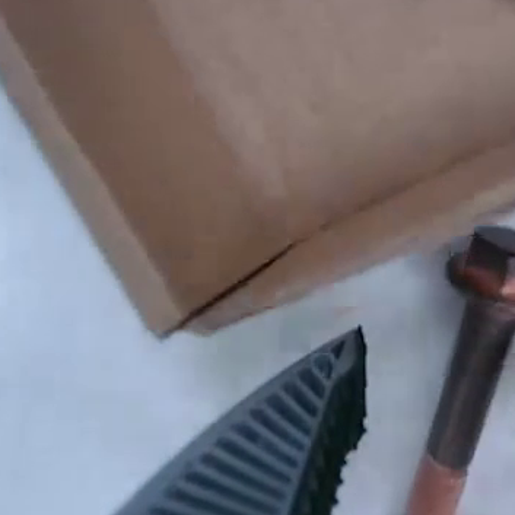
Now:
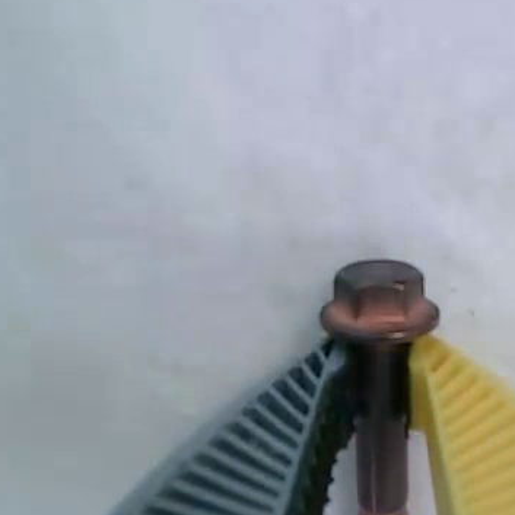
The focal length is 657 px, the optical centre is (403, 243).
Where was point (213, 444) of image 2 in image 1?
on the gripper
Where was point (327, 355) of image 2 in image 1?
on the gripper
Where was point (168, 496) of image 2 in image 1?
on the gripper
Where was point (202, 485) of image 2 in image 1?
on the gripper
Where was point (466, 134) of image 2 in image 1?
out of view
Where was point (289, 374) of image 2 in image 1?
on the gripper
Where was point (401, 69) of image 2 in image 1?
out of view
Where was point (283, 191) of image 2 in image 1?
out of view
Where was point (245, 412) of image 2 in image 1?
on the gripper
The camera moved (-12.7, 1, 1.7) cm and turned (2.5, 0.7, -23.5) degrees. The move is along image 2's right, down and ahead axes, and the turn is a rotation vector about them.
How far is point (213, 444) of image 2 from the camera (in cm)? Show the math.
Same point in image 1: it moves with the camera, so can't triangulate
Depth by eye ≈ 9.5 cm
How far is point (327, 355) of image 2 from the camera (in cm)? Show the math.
Same point in image 1: it moves with the camera, so can't triangulate
Depth by eye ≈ 12.1 cm
